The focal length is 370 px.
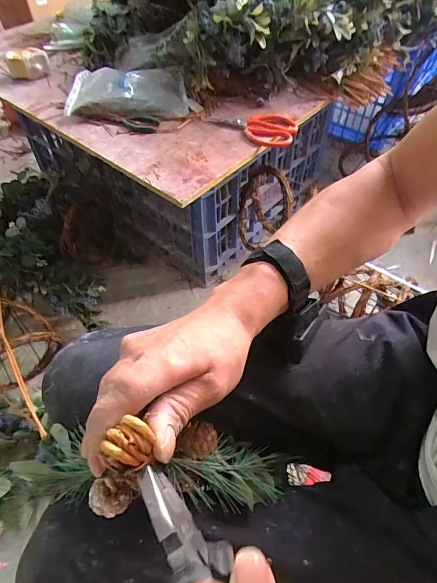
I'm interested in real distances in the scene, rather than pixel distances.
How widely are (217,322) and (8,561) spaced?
2.369ft

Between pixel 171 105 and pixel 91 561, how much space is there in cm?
74.8

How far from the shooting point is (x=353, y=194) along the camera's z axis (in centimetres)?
35.7

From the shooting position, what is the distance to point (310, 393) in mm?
341

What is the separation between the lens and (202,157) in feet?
2.183

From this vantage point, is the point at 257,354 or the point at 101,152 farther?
the point at 101,152

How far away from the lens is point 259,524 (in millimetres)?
298

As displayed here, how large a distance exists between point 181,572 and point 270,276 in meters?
0.210

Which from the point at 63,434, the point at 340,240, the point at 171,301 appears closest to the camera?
the point at 63,434

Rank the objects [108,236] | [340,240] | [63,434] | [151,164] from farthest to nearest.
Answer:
1. [108,236]
2. [151,164]
3. [340,240]
4. [63,434]

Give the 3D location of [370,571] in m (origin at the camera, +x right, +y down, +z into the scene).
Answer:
(0.115, 0.212, 0.278)

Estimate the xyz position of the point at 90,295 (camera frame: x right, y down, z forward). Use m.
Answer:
(-0.325, 0.010, 0.927)

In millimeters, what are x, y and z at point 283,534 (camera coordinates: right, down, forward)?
(52, 194, 292)

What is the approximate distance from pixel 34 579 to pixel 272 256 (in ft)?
1.027

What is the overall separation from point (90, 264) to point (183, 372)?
0.906m

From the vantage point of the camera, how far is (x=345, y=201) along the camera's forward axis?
0.356m

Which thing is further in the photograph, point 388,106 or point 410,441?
point 388,106

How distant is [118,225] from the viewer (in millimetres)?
1139

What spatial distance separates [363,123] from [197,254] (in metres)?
0.937

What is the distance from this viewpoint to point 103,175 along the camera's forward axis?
100.6 centimetres

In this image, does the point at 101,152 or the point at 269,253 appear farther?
the point at 101,152

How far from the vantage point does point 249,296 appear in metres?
0.301

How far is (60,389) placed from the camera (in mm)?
316
